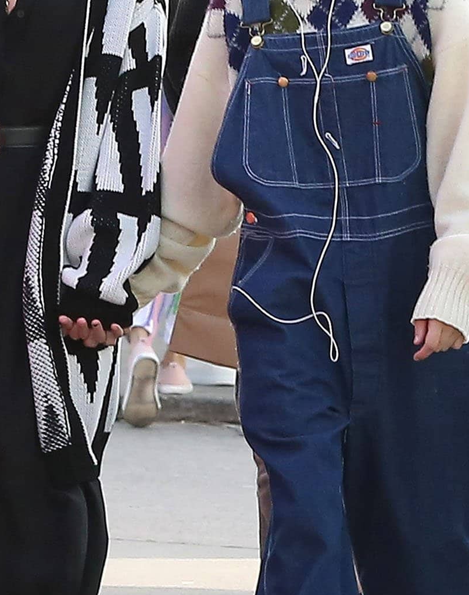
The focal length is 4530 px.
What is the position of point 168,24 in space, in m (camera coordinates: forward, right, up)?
(8.89, -0.13, 0.54)

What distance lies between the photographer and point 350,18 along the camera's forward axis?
7.79 m

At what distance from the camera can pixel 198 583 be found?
36.6 ft

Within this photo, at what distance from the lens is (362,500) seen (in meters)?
7.87

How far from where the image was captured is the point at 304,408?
7.63 m

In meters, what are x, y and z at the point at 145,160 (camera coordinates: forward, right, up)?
(8.02, -0.16, 0.24)

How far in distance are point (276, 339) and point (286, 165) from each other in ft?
0.97

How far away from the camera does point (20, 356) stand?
7.86 m

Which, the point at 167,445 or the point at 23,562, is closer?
the point at 23,562

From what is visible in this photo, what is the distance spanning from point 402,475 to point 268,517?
73 centimetres

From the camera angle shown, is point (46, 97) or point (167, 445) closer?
point (46, 97)

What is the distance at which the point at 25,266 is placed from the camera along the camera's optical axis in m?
7.85

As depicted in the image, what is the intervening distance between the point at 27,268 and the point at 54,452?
0.33 metres

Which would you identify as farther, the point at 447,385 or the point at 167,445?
the point at 167,445

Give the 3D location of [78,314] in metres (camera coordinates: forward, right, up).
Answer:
(7.84, -0.27, -0.03)

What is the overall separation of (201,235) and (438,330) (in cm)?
84

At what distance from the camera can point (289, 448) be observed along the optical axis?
762cm

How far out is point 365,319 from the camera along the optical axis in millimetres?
7673

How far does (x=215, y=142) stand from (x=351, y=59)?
0.41 m

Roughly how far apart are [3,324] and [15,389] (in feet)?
0.37

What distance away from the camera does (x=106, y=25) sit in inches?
315
